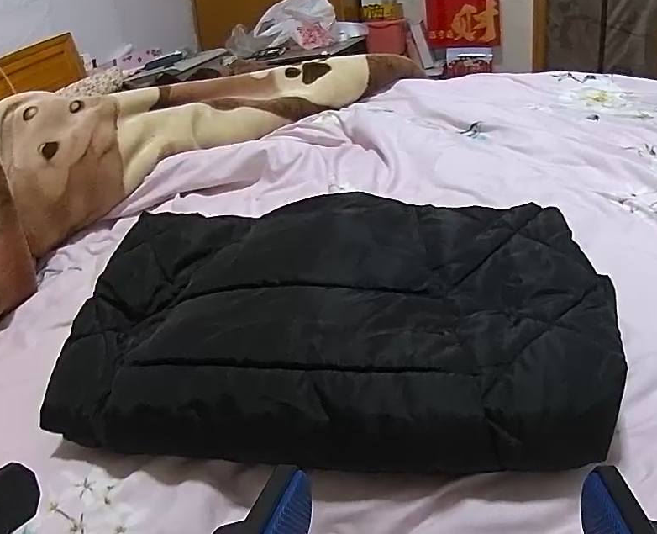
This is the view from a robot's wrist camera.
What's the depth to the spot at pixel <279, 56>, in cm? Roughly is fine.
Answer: 202 centimetres
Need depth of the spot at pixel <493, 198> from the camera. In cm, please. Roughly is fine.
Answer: 72 centimetres
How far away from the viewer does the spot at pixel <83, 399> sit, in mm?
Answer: 430 millimetres
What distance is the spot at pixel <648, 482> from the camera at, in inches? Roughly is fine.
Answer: 12 inches
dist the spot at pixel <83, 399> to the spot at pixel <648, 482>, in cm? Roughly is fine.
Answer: 48 centimetres
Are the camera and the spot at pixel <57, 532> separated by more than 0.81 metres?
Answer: No
